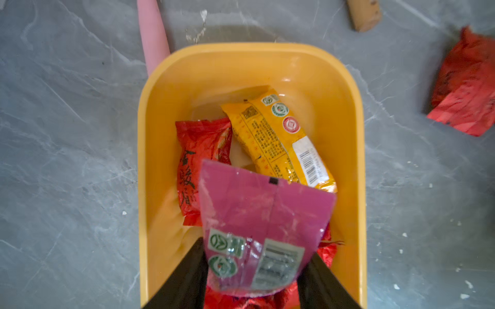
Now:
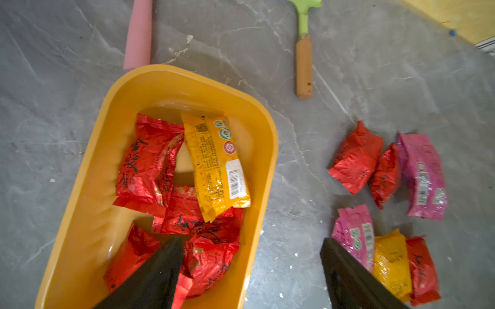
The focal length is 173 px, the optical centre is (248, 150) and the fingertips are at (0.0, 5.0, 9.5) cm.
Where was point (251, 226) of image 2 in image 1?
[345, 217]
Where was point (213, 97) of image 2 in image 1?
[253, 70]
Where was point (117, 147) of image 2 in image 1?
[167, 164]
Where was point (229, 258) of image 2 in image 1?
[328, 262]
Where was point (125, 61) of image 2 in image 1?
[147, 68]
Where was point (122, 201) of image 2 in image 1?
[190, 220]
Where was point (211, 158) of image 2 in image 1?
[273, 145]
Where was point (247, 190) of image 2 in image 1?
[328, 172]
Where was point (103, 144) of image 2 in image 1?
[152, 164]
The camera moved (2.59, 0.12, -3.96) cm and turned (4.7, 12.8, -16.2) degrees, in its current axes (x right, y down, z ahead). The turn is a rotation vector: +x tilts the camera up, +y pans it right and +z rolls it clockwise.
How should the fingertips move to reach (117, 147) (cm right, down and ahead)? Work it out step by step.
In image 1: (167, 164)
Lens distortion: small
Corrected for the turn = (167, 164) rotated by (-4.7, -12.8, 16.2) degrees = (110, 149)
Shift in x = 110 - 117 = -7 px, too small to triangulate
Depth by eye ≈ 17.4 cm
Right of the camera = (x - centre x) · depth / focal length = (117 - 248) · 17.4 / 173 = -13.2 cm
Down from the camera = (y - centre y) · depth / focal length = (147 - 150) · 17.4 / 173 = -0.3 cm
From the fingertips = (right, down, depth) - fingertips = (-13.2, -0.3, 17.4) - (0.0, 5.0, 9.5) = (-13.2, -5.3, 7.9) cm
Is that point where the fingertips would close? no
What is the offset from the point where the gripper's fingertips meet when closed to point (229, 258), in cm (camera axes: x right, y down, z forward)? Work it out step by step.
In image 1: (328, 262)
Lens distortion: small
Corrected for the turn = (328, 262) rotated by (-4.7, -12.8, 16.2) degrees = (253, 289)
Shift in y = 289 - 258 = 31 px
Pixels from centre = 289 - 150 = 139 px
Depth = (focal length · move down - pixels from centre · move ahead) / shift = (173 · 0.12 - 139 · (-3.96)) / 31 = (20.76 - (-550.44)) / 31 = 571.2 / 31 = 18.4 cm
Right of the camera ≈ -2.0 cm
Down from the camera ≈ 10.8 cm
From the fingertips = (right, down, depth) - fingertips = (-2.0, 10.8, 18.4) - (0.0, 5.0, 9.5) = (-2.0, 5.8, 8.9) cm
Is that point where the fingertips would close? no
